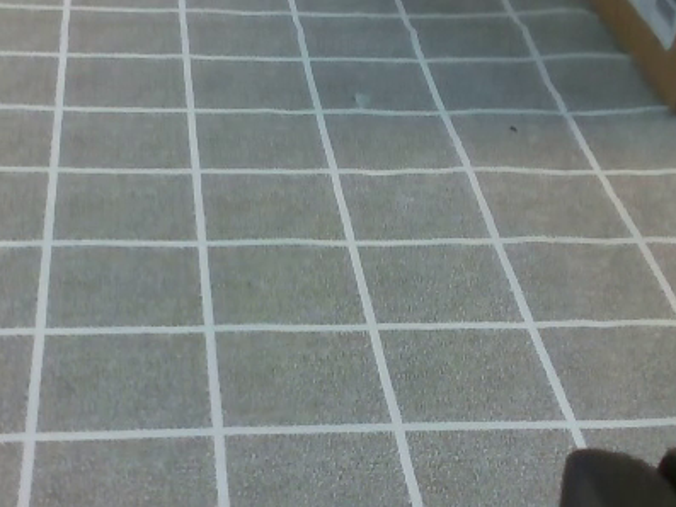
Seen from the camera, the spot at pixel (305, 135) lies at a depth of 38.4 cm.
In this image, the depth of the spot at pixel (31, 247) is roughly 32.0 cm.
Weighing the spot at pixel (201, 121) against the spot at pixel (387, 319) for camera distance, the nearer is the spot at pixel (387, 319).
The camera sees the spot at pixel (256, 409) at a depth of 27.8 cm.
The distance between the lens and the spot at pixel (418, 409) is 28.5 cm.
